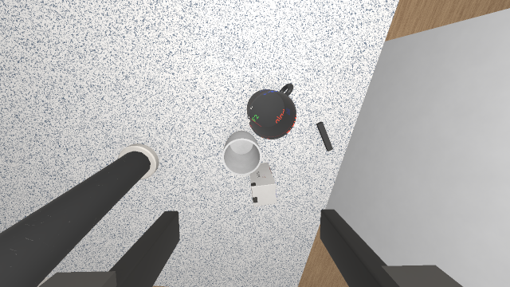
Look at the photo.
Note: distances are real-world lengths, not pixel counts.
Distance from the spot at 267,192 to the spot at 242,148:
13.9 cm
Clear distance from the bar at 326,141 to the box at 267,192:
15.4 cm
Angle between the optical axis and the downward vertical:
18 degrees
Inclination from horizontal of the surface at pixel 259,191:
0 degrees
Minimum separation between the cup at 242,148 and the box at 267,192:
2.2 cm
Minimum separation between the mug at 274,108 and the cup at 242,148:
1.6 cm
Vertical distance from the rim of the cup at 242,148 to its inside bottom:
9.9 cm
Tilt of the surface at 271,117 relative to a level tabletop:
0 degrees
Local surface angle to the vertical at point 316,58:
90 degrees
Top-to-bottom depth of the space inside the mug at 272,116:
9.6 cm
